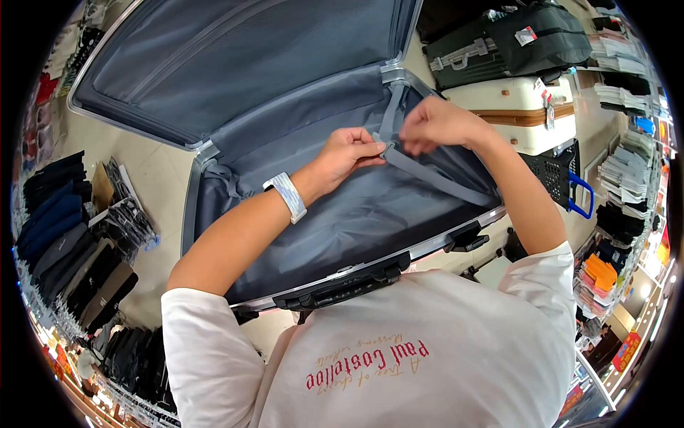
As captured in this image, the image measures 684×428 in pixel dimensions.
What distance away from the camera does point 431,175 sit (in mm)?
333

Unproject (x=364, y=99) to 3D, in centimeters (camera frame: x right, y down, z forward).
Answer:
(4.0, -28.6, 52.8)

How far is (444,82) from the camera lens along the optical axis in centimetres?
101.3

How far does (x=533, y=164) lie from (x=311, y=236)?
1722 mm

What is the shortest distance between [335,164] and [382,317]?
0.727ft

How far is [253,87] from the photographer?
39.8cm

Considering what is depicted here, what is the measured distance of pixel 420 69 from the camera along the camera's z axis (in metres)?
1.105

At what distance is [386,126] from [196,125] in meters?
0.453

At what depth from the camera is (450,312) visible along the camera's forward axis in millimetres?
245

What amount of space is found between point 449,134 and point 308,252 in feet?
1.125

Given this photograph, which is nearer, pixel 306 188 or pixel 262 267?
pixel 306 188

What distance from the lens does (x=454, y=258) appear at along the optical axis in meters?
1.664

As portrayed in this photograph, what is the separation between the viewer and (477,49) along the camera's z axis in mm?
617

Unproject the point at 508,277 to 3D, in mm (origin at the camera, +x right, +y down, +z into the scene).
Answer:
(224, 97, 238)

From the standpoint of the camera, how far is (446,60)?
35.55 inches

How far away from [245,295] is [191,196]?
270mm

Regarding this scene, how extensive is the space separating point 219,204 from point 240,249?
364 millimetres

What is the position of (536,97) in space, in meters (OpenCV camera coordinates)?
(0.697, -0.411, 0.507)

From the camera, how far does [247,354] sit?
0.193m
